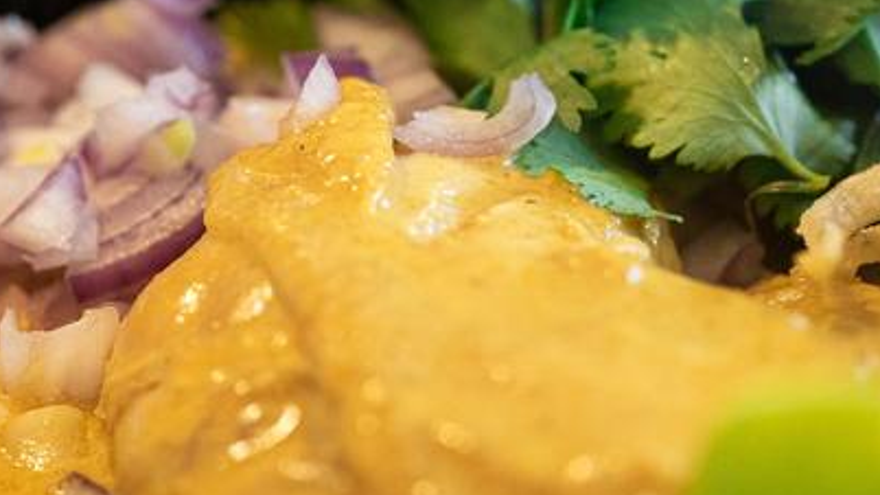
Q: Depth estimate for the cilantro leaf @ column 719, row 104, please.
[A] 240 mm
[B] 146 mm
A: A
